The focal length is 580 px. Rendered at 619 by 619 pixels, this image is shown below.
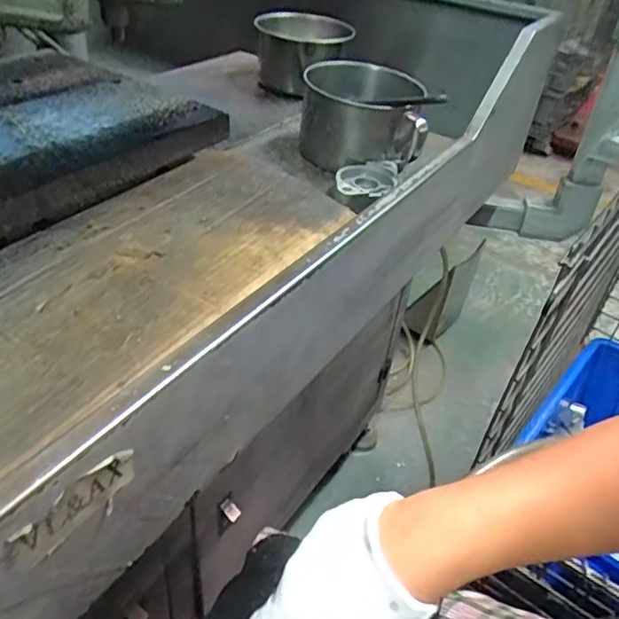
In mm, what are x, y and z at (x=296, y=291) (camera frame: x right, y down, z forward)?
(-10, -14, 449)

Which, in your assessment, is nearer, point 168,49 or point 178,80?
point 178,80

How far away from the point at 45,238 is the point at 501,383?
1.475m

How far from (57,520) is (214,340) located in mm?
134

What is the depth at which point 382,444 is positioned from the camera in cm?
141.4

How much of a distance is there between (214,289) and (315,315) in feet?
0.314

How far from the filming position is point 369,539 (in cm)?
32.2

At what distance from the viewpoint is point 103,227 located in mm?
472

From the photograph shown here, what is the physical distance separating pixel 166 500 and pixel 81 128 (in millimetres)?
365

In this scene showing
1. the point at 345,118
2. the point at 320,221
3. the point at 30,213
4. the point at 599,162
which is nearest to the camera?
the point at 30,213

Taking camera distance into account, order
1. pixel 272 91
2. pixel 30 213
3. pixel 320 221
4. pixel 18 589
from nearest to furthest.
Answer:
pixel 18 589 → pixel 30 213 → pixel 320 221 → pixel 272 91

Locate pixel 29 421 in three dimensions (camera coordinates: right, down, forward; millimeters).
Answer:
(-162, 65, 334)

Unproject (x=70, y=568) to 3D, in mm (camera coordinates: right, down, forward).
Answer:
(-140, 152, 339)

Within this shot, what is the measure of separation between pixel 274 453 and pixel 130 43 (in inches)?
35.61

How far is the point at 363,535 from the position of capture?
0.328 metres

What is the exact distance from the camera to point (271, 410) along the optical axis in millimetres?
505

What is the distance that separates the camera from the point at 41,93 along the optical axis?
0.607 meters

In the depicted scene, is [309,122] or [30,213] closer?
[30,213]

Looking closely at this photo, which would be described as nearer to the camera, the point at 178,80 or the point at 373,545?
the point at 373,545

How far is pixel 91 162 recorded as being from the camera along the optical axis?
0.503 m

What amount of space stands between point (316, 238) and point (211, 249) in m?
0.096

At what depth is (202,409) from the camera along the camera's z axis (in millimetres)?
397

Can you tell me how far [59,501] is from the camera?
0.304 m
